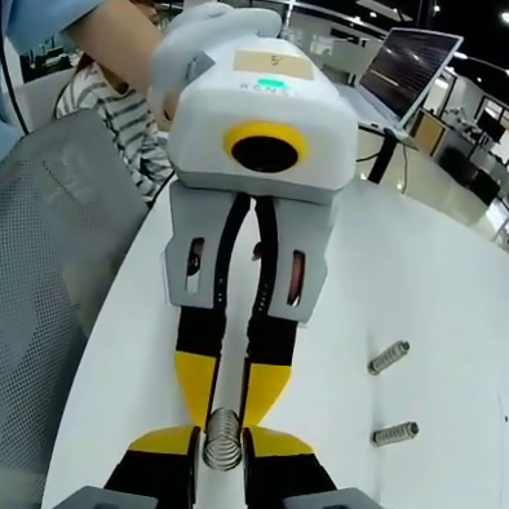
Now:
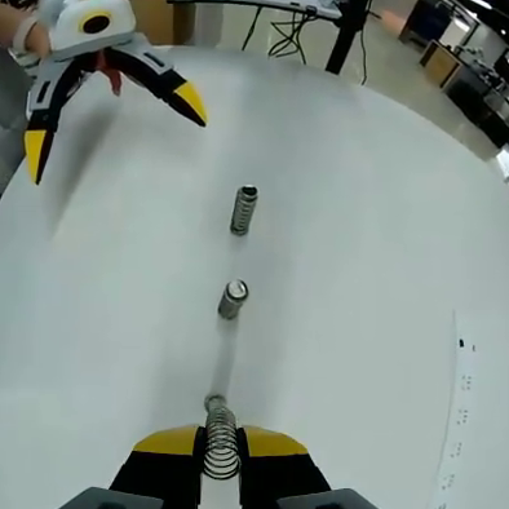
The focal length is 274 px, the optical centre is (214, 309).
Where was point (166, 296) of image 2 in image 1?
[333, 435]
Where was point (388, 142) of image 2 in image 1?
[441, 259]
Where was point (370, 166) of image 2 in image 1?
[436, 289]
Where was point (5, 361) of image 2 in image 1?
out of view
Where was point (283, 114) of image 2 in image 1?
[372, 244]
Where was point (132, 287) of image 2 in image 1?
[304, 431]
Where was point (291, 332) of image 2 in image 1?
[415, 445]
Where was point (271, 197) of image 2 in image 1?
[388, 334]
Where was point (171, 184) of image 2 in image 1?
[314, 325]
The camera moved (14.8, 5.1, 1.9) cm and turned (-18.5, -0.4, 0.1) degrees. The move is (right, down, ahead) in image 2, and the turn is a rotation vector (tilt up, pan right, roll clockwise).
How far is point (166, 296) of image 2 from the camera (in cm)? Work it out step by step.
In image 1: (333, 435)
Lens distortion: too large to triangulate
Depth ≈ 21.8 cm
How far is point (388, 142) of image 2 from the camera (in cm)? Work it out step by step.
In image 1: (441, 259)
Lens distortion: too large to triangulate
Depth ≈ 29.5 cm
